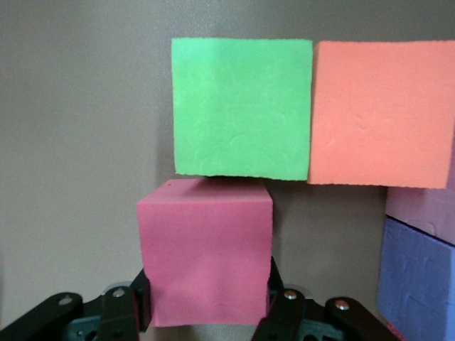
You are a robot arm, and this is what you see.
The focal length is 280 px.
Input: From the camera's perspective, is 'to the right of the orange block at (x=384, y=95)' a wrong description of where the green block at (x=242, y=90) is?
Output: Yes.
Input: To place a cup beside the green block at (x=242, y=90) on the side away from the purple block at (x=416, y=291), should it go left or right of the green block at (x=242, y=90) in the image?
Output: Left.
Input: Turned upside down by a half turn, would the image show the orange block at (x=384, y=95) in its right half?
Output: No.
